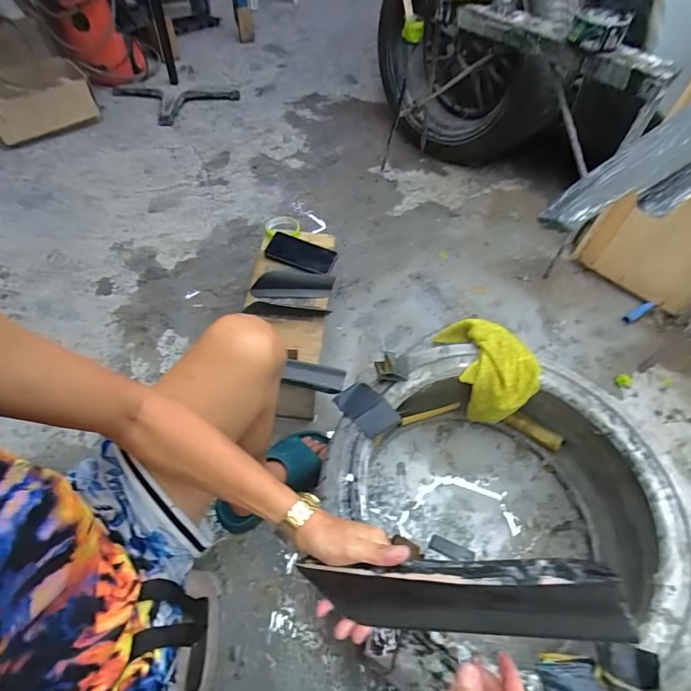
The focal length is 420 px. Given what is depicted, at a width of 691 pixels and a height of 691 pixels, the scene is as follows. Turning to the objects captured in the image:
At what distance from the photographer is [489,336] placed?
0.801 m

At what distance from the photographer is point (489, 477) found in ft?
2.915

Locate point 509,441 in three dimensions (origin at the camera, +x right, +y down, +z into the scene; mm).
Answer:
(369, 216, 941)

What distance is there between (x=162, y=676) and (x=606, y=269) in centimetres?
137.9

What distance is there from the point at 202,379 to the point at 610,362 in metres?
1.040

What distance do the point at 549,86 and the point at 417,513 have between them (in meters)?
1.218

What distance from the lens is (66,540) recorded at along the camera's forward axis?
0.341 metres

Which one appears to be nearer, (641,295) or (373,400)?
(373,400)

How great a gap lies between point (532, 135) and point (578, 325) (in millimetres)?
671

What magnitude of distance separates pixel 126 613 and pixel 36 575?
139mm

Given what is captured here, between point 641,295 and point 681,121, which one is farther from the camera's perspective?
point 641,295

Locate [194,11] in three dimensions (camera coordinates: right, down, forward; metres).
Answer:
(-0.732, -1.620, 2.022)

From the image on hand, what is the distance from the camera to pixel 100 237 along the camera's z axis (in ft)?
3.990

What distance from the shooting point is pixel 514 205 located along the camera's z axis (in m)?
1.447

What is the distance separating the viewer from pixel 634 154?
62.6cm

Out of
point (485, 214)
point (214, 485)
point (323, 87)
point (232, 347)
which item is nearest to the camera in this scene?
point (214, 485)

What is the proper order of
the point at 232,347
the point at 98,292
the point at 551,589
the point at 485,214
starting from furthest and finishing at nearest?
the point at 485,214 → the point at 98,292 → the point at 232,347 → the point at 551,589

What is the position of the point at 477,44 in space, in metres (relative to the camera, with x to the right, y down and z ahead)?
(0.436, -0.991, 1.375)

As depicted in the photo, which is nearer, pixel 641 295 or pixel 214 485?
pixel 214 485

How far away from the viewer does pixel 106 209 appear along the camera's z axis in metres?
1.292

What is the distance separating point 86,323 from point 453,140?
1.350 metres

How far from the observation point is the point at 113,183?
135.7 centimetres

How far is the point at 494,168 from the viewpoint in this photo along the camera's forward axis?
1527mm
